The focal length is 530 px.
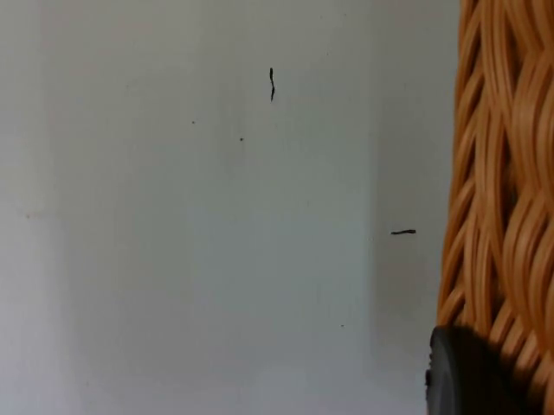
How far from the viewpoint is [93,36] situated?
204 mm

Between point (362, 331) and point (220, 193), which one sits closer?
point (220, 193)

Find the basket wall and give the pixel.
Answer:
[502, 173]

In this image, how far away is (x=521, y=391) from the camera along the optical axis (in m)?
0.111

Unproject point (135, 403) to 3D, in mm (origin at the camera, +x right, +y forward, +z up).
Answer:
(-63, 234, -81)

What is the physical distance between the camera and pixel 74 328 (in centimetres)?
21.9

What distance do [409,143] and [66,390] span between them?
0.189 meters

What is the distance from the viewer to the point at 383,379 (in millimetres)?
278

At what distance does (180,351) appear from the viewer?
237 millimetres

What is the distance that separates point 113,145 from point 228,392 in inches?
4.86

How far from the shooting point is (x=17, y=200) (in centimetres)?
20.4

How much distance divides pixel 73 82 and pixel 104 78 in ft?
0.038

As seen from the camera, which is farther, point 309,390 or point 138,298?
point 309,390

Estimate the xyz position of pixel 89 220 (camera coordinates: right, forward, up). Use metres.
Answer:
(-0.077, 0.214, -0.001)

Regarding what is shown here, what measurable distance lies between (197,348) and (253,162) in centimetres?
8.8

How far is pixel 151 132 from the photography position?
0.217 m

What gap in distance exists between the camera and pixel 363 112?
0.246 m

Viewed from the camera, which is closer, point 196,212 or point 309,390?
point 196,212
